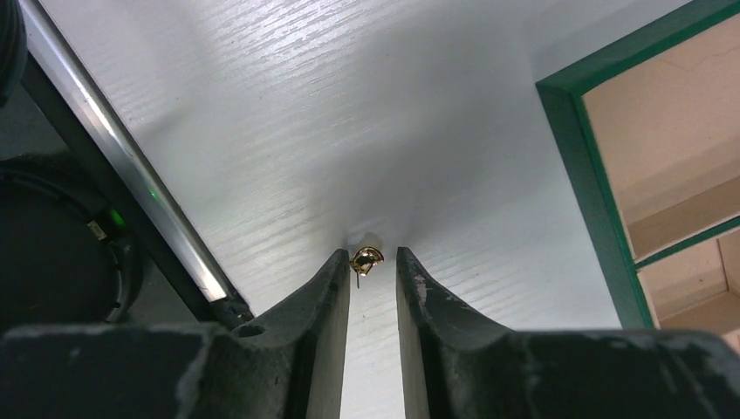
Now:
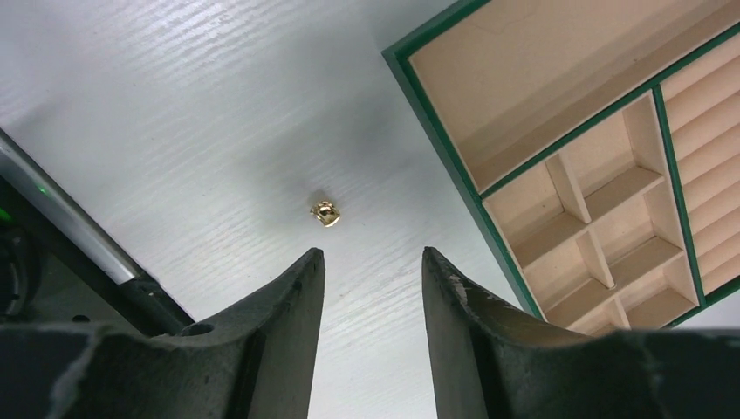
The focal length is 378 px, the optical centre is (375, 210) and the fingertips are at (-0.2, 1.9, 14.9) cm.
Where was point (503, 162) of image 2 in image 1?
[669, 226]
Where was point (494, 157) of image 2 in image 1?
[651, 217]
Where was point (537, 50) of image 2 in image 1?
[736, 91]
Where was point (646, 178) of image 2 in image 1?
out of view
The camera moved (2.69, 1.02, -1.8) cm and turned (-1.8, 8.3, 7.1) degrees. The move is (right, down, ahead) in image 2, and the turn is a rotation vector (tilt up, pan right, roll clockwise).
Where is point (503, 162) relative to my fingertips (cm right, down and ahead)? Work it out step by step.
Match in image 1: (669, 226)
Lens distortion: small
Corrected for the turn = (669, 226) rotated by (1.8, -8.3, -7.1) degrees = (589, 183)
Shift in x = 589 - 503 = 86 px
Pixels from centre = 589 - 375 = 214 px
Depth = (focal length × move right - pixels from centre × move ahead) / shift = (378 × 2.69 - 214 × (-1.8)) / 86 = (1016.82 - (-385.2)) / 86 = 1402.02 / 86 = 16.3 cm
Right of the camera = (x - centre x) × depth / focal length = (503 - 375) × 16.3 / 378 = 5.5 cm
Down from the camera = (y - centre y) × depth / focal length = (162 - 210) × 16.3 / 378 = -2.1 cm
From the fingertips = (right, down, depth) - fingertips = (5.5, -2.1, 16.3) - (-0.2, 1.9, 14.9) = (5.7, -4.0, 1.4) cm
Would the fingertips close on that exact spot? no
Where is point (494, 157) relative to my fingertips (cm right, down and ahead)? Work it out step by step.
Match in image 1: (651, 217)
Lens distortion: small
Corrected for the turn = (651, 217) rotated by (1.8, -8.3, -7.1) degrees = (573, 177)
Shift in x = 573 - 494 = 79 px
Pixels from centre = 573 - 375 = 198 px
Depth = (focal length × move right - pixels from centre × move ahead) / shift = (378 × 2.69 - 198 × (-1.8)) / 79 = (1016.82 - (-356.4)) / 79 = 1373.22 / 79 = 17.4 cm
Right of the camera = (x - centre x) × depth / focal length = (494 - 375) × 17.4 / 378 = 5.5 cm
Down from the camera = (y - centre y) × depth / focal length = (157 - 210) × 17.4 / 378 = -2.4 cm
From the fingertips = (right, down, depth) - fingertips = (5.5, -2.4, 17.4) - (-0.2, 1.9, 14.9) = (5.7, -4.3, 2.5) cm
Would the fingertips close on that exact spot? no
